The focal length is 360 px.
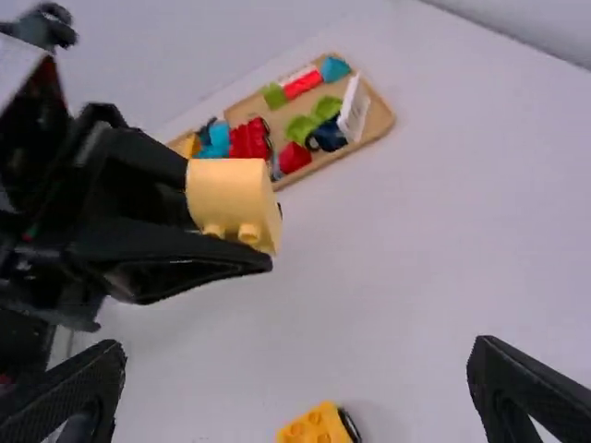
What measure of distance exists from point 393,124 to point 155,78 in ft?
1.656

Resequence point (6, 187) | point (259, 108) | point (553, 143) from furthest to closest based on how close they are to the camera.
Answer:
1. point (259, 108)
2. point (553, 143)
3. point (6, 187)

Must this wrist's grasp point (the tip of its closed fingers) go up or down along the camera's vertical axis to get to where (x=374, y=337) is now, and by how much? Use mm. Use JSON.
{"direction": "down", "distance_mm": 59}

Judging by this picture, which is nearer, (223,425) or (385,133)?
(223,425)

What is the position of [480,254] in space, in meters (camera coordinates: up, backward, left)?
(-0.024, -0.311, -0.159)

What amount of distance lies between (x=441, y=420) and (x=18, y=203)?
27.8 centimetres

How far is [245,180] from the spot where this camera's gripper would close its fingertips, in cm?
7.5

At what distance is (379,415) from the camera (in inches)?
10.55

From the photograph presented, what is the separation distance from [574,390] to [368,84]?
1.680 ft

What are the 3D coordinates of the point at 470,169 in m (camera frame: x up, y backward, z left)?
(0.058, -0.370, -0.178)

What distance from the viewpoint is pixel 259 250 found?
0.161 meters

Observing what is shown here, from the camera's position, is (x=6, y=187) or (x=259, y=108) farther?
(x=259, y=108)

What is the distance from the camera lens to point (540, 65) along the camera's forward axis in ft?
1.376

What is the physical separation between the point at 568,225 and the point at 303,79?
44.3 cm

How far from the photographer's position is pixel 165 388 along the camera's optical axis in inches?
14.24

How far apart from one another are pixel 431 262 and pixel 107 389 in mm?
291

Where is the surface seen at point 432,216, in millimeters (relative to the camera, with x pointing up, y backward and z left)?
(9, -354, -133)

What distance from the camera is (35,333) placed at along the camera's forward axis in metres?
0.411

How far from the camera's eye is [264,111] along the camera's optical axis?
61.5 centimetres

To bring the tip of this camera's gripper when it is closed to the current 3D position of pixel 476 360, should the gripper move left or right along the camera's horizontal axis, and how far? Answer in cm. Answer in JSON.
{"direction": "right", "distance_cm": 4.5}

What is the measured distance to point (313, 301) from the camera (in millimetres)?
352

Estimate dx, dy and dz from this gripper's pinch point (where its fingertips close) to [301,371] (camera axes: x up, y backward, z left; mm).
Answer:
(-92, -219, -3)

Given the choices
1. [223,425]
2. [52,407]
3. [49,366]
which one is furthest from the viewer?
[49,366]

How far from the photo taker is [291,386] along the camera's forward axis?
1.016 feet

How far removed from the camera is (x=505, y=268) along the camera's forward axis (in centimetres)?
29.5

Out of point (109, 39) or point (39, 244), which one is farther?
point (109, 39)

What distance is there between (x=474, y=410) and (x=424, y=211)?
183mm
